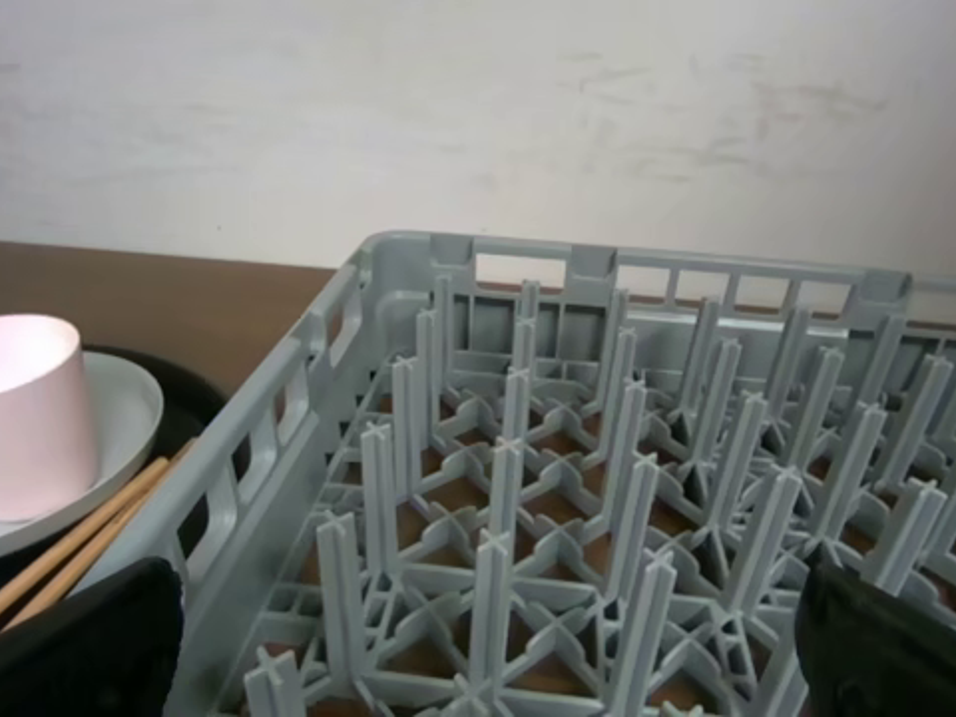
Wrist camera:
<question>How far are the tips of the gripper jaws from the grey rack at [451, 269] (mm)?</question>
<answer>About 355 millimeters</answer>
